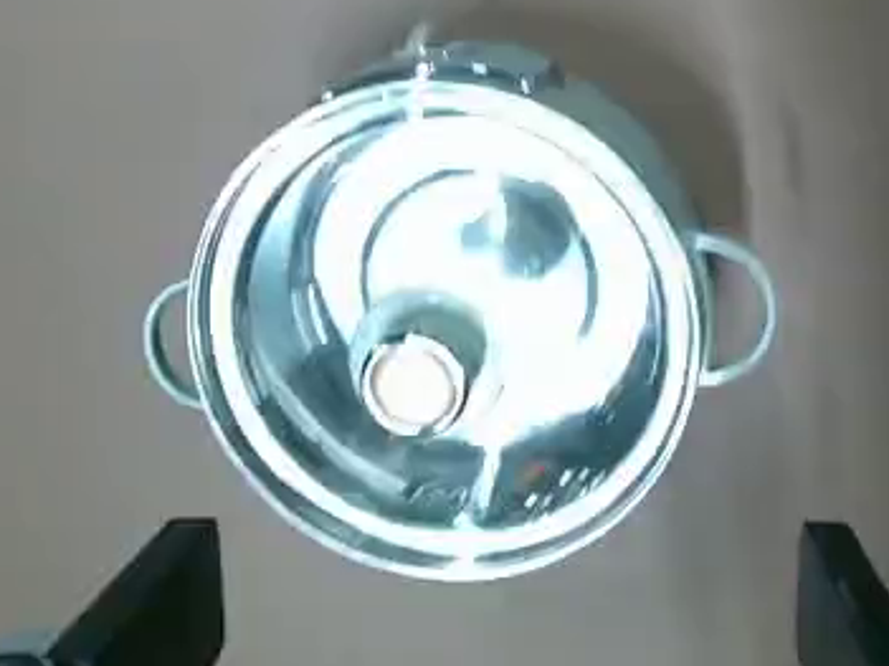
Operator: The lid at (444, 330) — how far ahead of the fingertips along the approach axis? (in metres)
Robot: 0.261 metres
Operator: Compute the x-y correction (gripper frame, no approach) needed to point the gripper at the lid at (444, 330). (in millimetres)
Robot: Left by 49 millimetres, down by 31 millimetres
